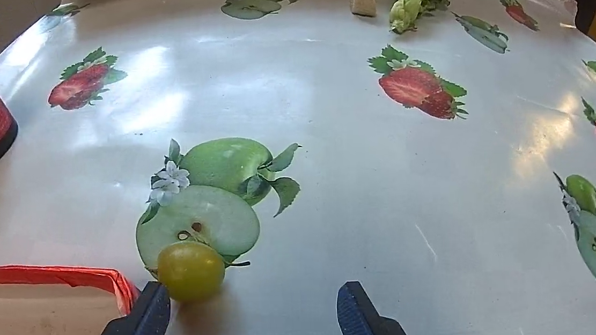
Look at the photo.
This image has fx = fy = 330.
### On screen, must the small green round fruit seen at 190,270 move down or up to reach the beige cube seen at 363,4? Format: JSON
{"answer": "up"}

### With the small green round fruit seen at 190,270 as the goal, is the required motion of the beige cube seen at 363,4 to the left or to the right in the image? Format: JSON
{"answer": "left"}

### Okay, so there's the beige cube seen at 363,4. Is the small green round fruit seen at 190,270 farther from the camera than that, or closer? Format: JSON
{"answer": "closer"}

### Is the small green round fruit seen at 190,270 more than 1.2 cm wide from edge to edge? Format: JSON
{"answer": true}

